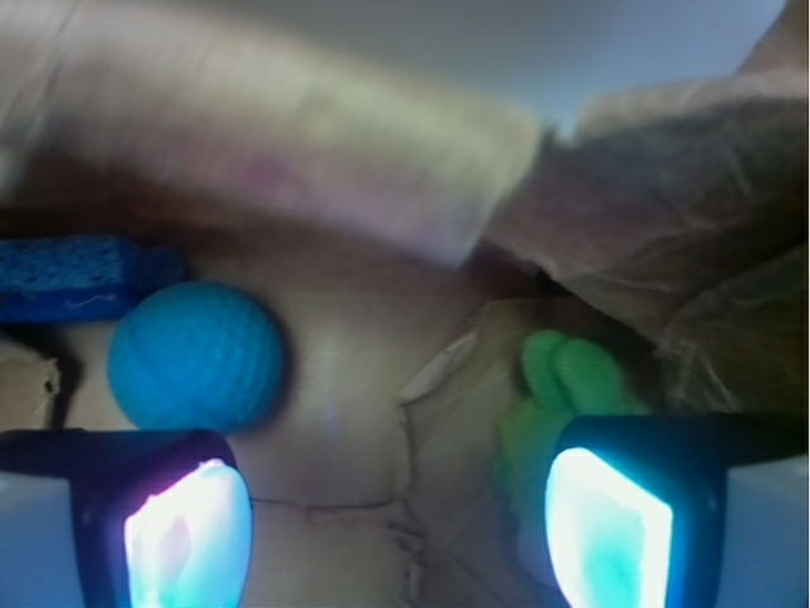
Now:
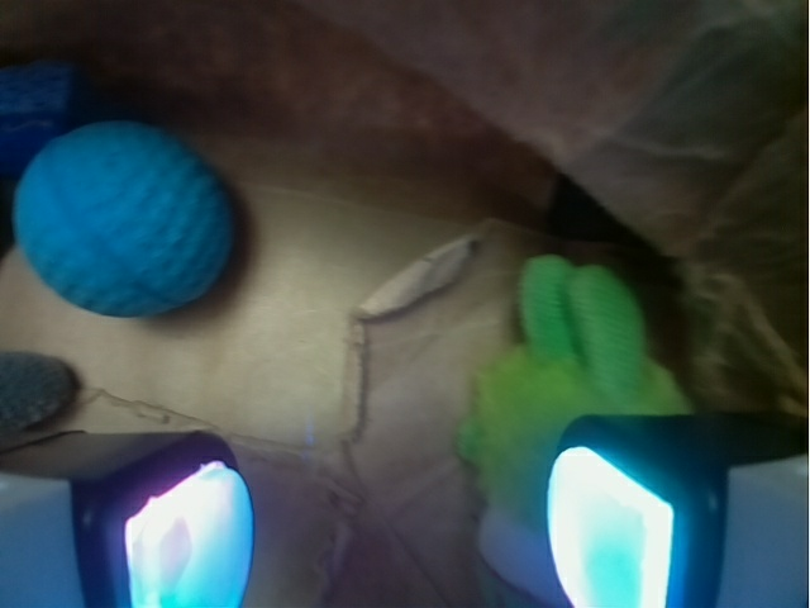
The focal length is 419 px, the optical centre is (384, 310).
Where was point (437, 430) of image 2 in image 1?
[473, 471]
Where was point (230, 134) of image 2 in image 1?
[258, 255]
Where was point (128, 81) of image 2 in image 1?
[160, 225]
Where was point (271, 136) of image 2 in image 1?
[294, 251]
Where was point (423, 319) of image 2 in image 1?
[448, 386]
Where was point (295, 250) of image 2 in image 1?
[332, 345]
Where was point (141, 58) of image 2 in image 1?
[171, 207]
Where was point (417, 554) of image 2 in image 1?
[473, 571]
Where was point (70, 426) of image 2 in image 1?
hidden
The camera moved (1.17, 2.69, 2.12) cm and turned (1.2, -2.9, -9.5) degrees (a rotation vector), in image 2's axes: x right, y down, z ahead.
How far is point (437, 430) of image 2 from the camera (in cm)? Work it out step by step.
In image 1: (473, 471)
Lens distortion: small
With the camera's turn undone = (473, 471) rotated by (-1.2, 2.9, 9.5) degrees = (467, 497)
Disparity in y = 497 - 430 = 67 px
Pixels from centre = 497 - 310 = 187 px
Depth = (focal length * move down - pixels from centre * move ahead) / disparity = (419 * 2.69 - 187 * 2.12) / 67 = (1127.11 - 396.44) / 67 = 730.67 / 67 = 10.9 cm
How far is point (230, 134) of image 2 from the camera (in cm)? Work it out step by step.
In image 1: (258, 255)
Lens distortion: small
With the camera's turn undone = (258, 255) rotated by (-1.2, 2.9, 9.5) degrees = (291, 247)
Disparity in y = 247 - 134 = 113 px
Pixels from centre = 247 - 310 = -63 px
Depth = (focal length * move down - pixels from centre * move ahead) / disparity = (419 * 2.69 - (-63) * 2.12) / 113 = (1127.11 - (-133.56)) / 113 = 1260.67 / 113 = 11.2 cm
